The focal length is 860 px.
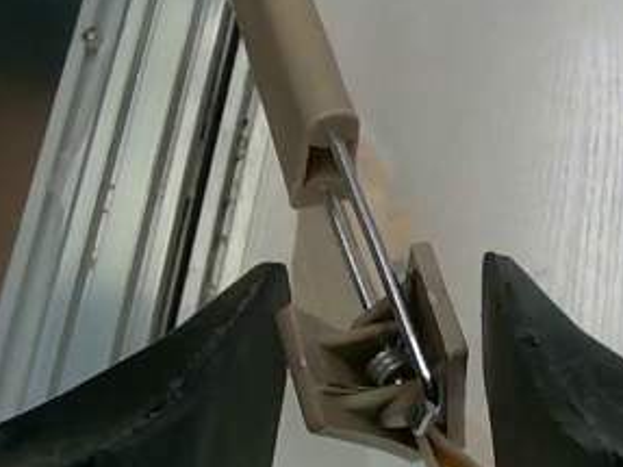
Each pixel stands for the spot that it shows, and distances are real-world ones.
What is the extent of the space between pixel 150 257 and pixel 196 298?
0.04m

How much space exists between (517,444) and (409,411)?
0.139ft

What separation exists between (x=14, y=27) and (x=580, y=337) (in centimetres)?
50.2

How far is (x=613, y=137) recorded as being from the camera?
17.68 inches

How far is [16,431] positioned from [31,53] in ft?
1.58

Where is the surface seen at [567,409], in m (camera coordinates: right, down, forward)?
(0.024, 0.017, 0.081)

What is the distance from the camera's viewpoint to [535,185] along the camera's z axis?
17.79 inches

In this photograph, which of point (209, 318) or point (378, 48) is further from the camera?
point (378, 48)

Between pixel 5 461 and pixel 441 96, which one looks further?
pixel 441 96

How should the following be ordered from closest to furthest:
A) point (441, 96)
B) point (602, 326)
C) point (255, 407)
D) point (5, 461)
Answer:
point (5, 461)
point (255, 407)
point (602, 326)
point (441, 96)

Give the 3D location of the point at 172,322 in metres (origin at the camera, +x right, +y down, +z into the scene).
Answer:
(-0.072, 0.046, 0.473)

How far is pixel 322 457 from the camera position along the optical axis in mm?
440

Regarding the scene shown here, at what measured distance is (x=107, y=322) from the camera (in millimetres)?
479

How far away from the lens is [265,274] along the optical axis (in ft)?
0.45

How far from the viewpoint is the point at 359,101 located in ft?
1.59

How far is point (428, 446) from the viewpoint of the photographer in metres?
0.14

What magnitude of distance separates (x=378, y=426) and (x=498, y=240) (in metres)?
0.32

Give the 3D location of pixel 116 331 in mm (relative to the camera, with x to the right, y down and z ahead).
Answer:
(-102, 51, 476)

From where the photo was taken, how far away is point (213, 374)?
9.8cm

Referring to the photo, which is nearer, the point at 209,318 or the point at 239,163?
the point at 209,318

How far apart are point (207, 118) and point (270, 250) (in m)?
0.09

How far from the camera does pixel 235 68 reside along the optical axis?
0.50 m

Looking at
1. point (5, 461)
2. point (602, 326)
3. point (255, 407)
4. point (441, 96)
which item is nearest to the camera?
point (5, 461)
